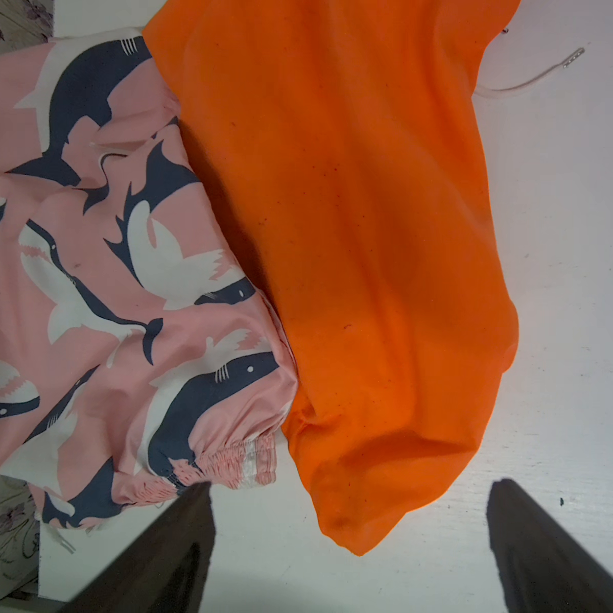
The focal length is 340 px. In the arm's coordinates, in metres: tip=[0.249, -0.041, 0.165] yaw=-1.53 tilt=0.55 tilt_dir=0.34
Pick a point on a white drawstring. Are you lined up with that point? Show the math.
White drawstring: pixel (515, 90)
Where the gripper would land: (391, 394)
Offset right in the picture ≈ 0.086 m
Offset up in the picture ≈ 0.196 m
Picture right, in the arm's axes = (cos(yaw), sin(yaw)) = (cos(-1.53), sin(-1.53)) = (0.041, -0.999)
Picture up, in the arm's axes = (-sin(yaw), cos(yaw)) = (0.999, 0.041)
Move = offset right × picture right + offset up × picture up = 0.086 × (0.041, -0.999) + 0.196 × (0.999, 0.041) = (0.199, -0.078) m
Goal = tip + move = (0.249, -0.041) + (0.199, -0.078) = (0.448, -0.119) m
Length of the move = √(0.199² + (-0.078)²) = 0.214 m
Lined up (within 0.02 m)? 0.214 ≥ 0.02, so no
